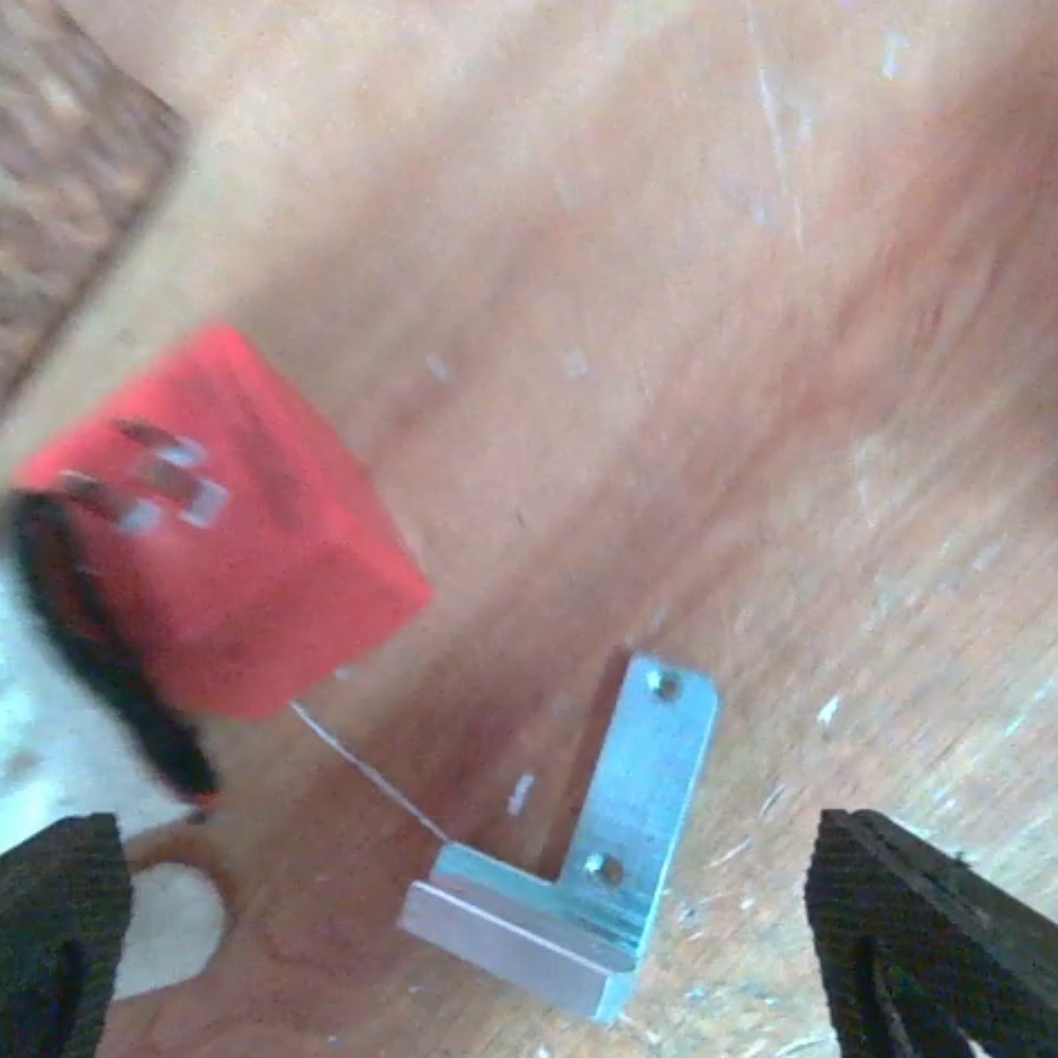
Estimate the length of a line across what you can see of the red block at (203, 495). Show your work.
Physical size ≈ 7.9 cm
Edges: (129, 386), (324, 674)
Size in pixels = √((324 − 129)² + (674 − 386)²) = 348 px
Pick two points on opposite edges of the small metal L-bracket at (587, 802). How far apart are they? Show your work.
Physical size ≈ 7.0 cm
Edges: (502, 979), (656, 660)
Size in pixels = √((656 − 502)² + (979 − 660)²) = 354 px
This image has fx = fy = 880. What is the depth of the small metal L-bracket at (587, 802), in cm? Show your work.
Depth = focal length × physical size ÷ size in pixels = 880 × 7.0 ÷ 354 = 17.4 cm
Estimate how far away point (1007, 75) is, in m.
0.202
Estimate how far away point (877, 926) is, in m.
0.079
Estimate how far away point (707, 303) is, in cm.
21.2
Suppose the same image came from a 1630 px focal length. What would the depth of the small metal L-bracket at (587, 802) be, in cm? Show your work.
Depth = focal length × physical size ÷ size in pixels = 1630 × 7.0 ÷ 354 = 32.2 cm
